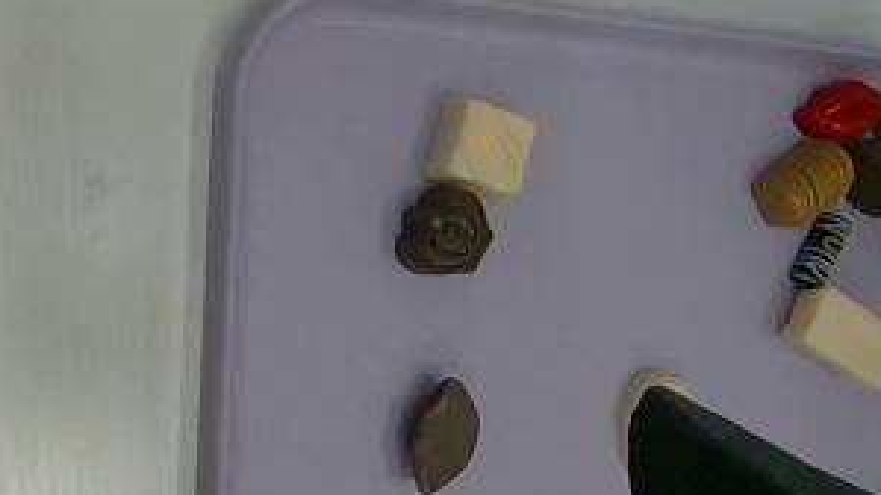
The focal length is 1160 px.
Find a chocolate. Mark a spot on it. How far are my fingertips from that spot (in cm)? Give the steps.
Where the fingertips would meet: at (274, 425), depth ≈ 14.9 cm
Chocolate: at (802, 181), depth ≈ 36.8 cm
Forward = object depth - fingertip depth = 36.8 - 14.9 = 21.9 cm
Right of the fingertips ≈ 16.4 cm
Down from the fingertips ≈ -5.1 cm
Total distance = √(forward² + right² + down²) = √(21.9² + 16.4² + (-5.1)²) = 27.8 cm
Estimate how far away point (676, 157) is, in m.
0.367
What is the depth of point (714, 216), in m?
0.372
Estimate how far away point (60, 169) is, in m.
0.303
